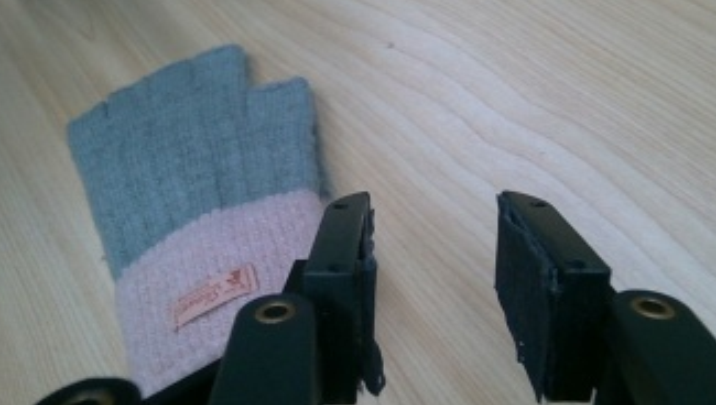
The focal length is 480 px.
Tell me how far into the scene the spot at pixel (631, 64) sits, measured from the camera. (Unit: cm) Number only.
20
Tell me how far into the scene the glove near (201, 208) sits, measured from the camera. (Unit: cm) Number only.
18
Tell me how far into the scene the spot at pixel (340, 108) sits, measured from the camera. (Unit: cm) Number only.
22
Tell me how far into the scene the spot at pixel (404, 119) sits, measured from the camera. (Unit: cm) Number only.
21
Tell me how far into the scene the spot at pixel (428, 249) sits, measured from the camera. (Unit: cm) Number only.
19
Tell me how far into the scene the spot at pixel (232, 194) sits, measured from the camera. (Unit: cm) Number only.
18
